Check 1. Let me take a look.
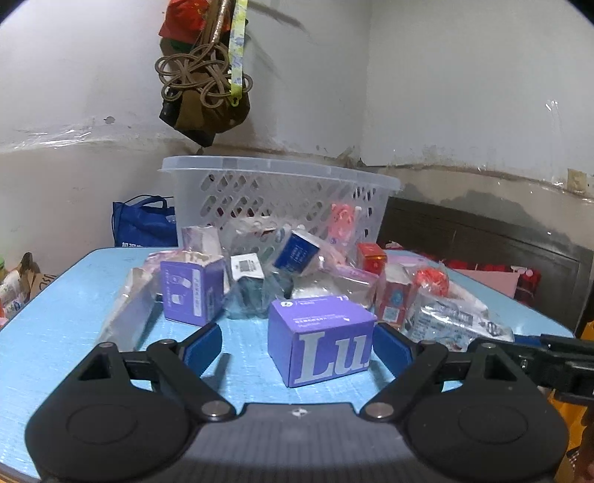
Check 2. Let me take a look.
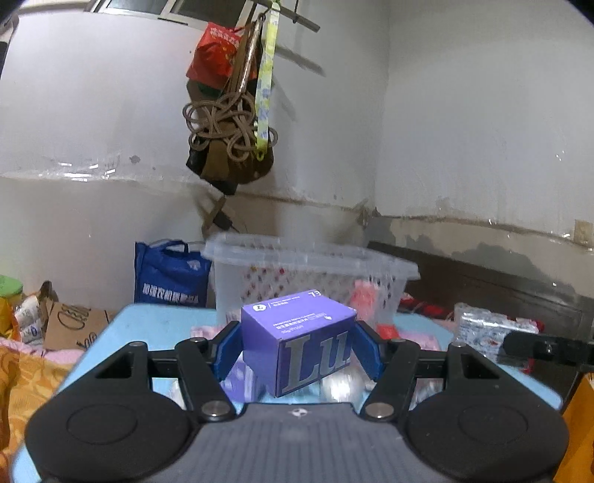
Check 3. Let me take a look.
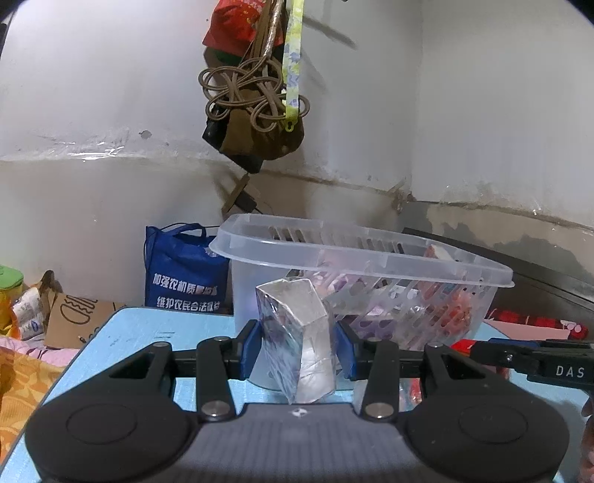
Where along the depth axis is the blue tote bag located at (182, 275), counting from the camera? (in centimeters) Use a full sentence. From where the picture was taken, the blue tote bag located at (182, 275) is about 72.4 centimetres away.
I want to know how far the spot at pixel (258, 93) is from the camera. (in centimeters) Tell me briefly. The depth of the spot at pixel (258, 93) is 61.8 centimetres.
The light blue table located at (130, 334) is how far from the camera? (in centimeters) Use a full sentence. The light blue table located at (130, 334) lies at roughly 25.8 centimetres from the camera.
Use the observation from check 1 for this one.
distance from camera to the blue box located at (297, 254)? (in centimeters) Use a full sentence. The z-distance from the camera to the blue box located at (297, 254) is 21.9 centimetres.
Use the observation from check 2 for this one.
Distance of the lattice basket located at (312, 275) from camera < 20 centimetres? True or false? False.
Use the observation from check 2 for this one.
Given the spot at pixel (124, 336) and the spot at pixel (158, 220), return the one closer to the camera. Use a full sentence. Out of the spot at pixel (124, 336) and the spot at pixel (158, 220), closest to the camera is the spot at pixel (124, 336).
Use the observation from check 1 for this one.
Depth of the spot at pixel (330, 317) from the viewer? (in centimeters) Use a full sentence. The distance from the camera to the spot at pixel (330, 317) is 14.9 centimetres.
